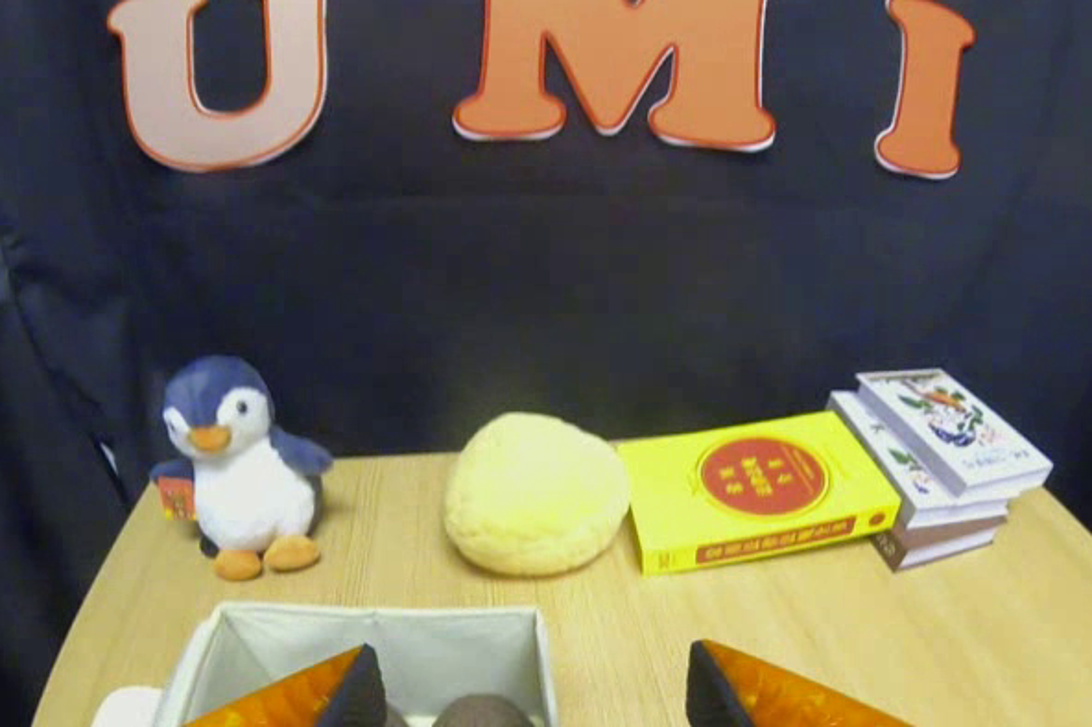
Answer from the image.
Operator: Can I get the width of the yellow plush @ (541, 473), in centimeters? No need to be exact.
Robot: 15 cm
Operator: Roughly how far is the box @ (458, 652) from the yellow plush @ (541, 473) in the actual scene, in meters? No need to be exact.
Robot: 0.21 m
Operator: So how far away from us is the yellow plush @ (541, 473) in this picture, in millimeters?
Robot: 492 mm
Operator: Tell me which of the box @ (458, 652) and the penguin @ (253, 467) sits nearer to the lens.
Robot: the box
